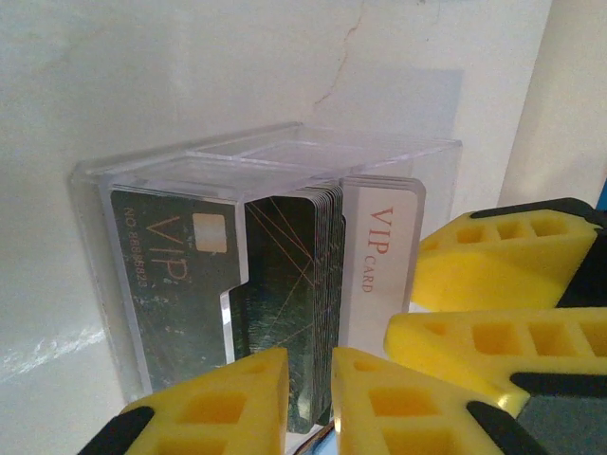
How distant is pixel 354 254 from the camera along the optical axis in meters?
0.117

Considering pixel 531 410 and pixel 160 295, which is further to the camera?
pixel 160 295

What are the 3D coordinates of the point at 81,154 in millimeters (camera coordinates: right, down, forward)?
(-59, -19, 98)

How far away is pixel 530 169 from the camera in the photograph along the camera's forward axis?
0.618 meters

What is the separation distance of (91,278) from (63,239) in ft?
0.049

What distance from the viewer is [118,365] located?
4.89 inches

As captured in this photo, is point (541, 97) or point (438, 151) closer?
point (438, 151)

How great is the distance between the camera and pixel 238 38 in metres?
0.126

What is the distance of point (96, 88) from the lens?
9.6cm

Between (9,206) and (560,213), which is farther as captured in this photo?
(560,213)

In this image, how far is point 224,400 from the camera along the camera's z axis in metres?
0.071

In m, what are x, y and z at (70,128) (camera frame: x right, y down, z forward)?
(-0.060, -0.025, 0.094)

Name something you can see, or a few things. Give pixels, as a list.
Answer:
- clear stand [105, 264]

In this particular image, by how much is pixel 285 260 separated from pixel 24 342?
74 millimetres

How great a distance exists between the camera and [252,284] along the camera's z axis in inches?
4.07

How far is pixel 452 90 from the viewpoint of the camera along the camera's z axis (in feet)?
0.978

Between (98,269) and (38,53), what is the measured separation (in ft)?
0.191

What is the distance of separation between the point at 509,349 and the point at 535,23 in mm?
517
